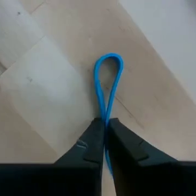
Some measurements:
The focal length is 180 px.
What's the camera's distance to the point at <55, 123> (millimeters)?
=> 109
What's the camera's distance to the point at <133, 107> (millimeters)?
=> 112
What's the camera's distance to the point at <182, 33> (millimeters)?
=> 107
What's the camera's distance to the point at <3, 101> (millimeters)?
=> 104
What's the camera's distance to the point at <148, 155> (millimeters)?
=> 64
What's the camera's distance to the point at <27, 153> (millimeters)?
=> 110
